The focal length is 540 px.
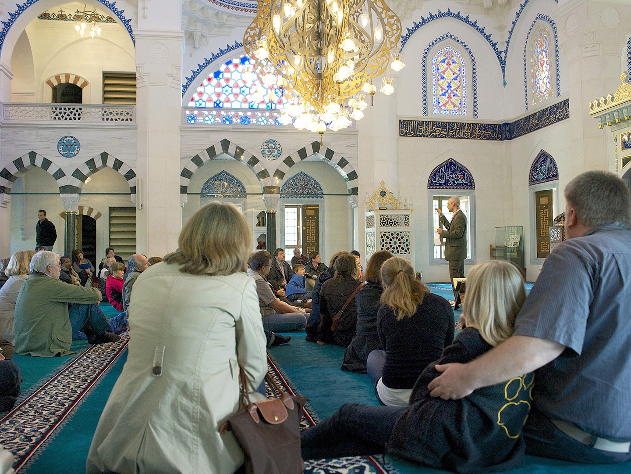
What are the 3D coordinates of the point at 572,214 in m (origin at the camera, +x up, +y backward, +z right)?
(0.08, -1.81, 0.88)

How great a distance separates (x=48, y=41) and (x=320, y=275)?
10326 millimetres

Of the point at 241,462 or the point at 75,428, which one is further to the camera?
the point at 75,428

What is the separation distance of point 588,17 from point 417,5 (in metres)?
3.63

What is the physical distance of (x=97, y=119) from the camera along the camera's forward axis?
10179 millimetres

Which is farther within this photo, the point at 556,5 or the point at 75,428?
the point at 556,5

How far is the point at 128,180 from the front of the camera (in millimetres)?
10217

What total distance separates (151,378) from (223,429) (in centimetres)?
25

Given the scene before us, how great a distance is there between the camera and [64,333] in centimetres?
429

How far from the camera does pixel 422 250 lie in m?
11.2

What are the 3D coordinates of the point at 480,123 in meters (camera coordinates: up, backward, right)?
(2.43, -11.49, 3.56)

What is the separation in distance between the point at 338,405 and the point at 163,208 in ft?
25.7

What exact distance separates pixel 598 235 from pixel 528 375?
49 cm

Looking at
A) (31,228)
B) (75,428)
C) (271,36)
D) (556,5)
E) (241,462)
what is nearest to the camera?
(241,462)

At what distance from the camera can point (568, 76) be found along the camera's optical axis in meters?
9.46

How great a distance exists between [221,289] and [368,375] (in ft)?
6.55

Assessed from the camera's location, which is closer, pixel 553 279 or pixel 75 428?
pixel 553 279

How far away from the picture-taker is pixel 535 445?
1754 mm

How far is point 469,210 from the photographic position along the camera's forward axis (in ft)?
37.5

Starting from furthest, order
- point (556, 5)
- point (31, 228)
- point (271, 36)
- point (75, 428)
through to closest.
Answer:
point (31, 228)
point (556, 5)
point (271, 36)
point (75, 428)

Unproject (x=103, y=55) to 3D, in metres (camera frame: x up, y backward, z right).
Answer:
(4.07, -12.25, -4.77)

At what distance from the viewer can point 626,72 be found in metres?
8.83

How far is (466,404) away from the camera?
63.6 inches
